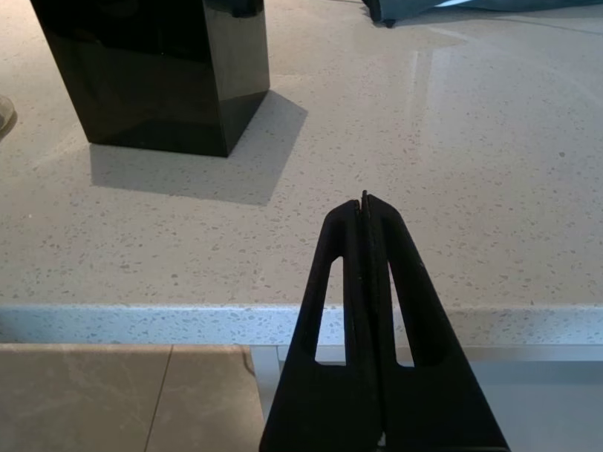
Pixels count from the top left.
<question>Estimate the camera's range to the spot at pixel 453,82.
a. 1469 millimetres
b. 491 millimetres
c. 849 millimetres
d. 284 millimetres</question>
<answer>b. 491 millimetres</answer>
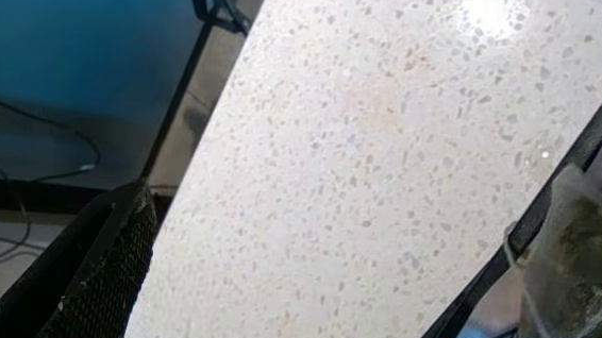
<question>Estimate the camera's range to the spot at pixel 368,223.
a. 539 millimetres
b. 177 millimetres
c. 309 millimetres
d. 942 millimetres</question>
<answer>c. 309 millimetres</answer>
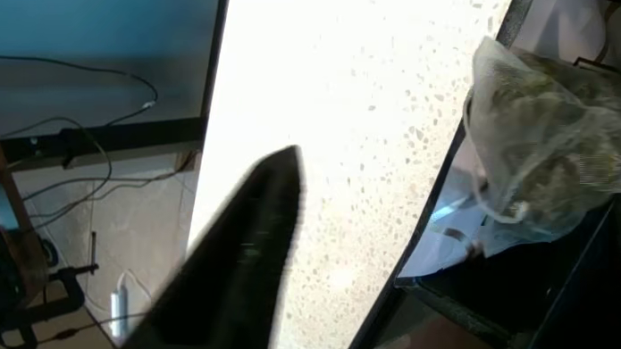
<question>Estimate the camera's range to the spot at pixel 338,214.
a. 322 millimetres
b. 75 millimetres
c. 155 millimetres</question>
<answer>a. 322 millimetres</answer>
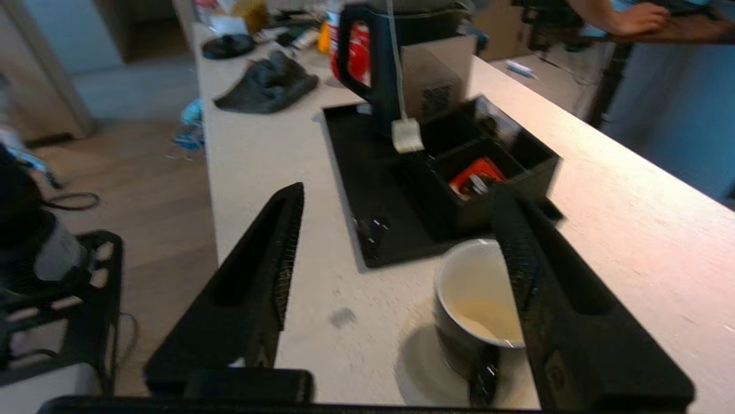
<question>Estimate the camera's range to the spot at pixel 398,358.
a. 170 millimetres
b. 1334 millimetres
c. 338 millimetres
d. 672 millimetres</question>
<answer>c. 338 millimetres</answer>
